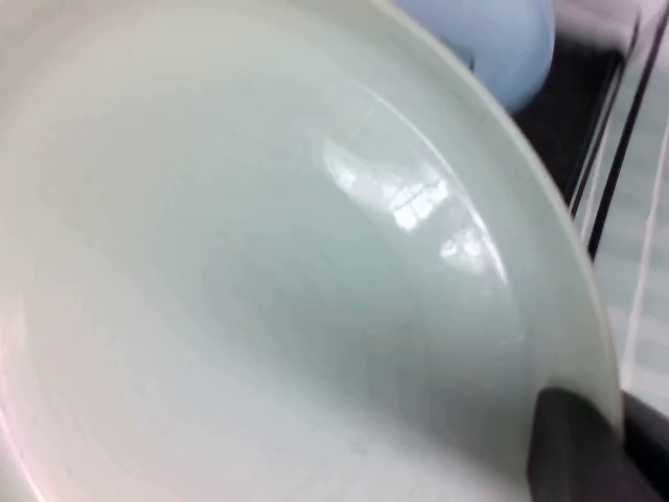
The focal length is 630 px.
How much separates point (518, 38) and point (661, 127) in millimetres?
197

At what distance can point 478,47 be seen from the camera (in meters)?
0.413

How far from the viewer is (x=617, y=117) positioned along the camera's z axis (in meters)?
0.516

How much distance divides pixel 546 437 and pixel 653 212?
45.9 centimetres

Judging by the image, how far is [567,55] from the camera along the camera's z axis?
52.9cm

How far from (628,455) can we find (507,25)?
0.358 meters

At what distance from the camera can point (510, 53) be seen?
40.7 centimetres

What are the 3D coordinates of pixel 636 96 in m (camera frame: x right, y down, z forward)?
(0.254, -0.133, 0.523)

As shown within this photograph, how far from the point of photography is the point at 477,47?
0.414m

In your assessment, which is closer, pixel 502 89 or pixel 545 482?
pixel 545 482

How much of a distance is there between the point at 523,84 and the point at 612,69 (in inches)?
6.03

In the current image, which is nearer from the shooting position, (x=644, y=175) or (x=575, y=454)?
(x=575, y=454)

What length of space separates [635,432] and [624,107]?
0.489 metres

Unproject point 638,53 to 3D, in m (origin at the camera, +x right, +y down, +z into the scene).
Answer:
(0.256, -0.168, 0.522)

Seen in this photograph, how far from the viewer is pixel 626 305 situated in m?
0.473

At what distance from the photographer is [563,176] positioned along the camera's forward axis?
49.7 cm

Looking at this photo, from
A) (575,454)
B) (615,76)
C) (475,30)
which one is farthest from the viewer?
(615,76)

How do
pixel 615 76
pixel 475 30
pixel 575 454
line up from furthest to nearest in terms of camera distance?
pixel 615 76 > pixel 475 30 > pixel 575 454

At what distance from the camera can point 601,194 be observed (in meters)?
0.498

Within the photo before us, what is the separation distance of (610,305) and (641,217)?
0.263ft

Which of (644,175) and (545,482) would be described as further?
(644,175)

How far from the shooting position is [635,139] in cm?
51.6

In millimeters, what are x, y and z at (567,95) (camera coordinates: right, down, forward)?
(196, -132, 518)
